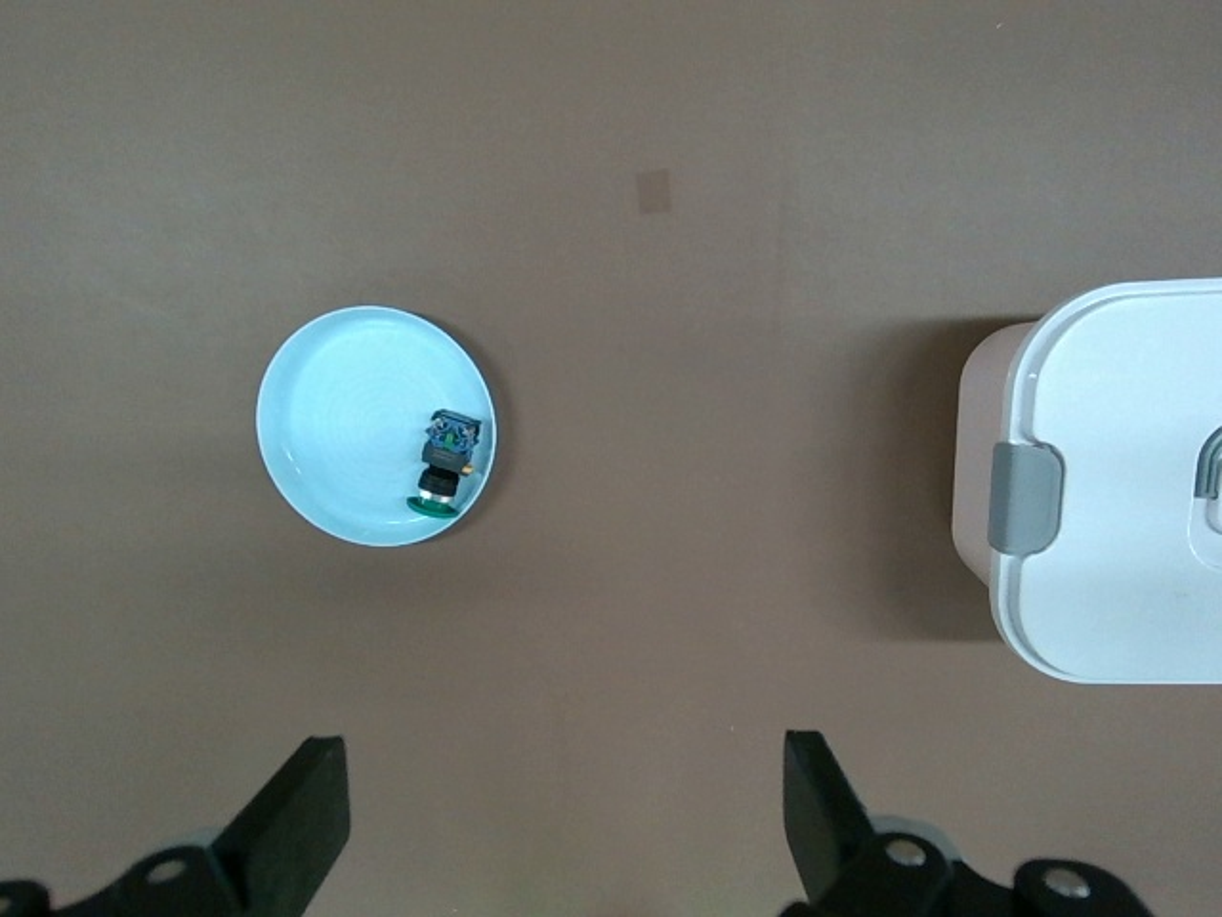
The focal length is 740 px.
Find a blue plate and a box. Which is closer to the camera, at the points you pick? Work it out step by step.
Blue plate: pixel (335, 409), depth ≈ 57.8 cm
Box: pixel (1127, 383), depth ≈ 40.4 cm
Comparison: 40.4 < 57.8
Answer: box
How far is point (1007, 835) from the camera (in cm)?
62.9
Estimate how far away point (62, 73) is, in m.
0.542
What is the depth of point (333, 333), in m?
0.565
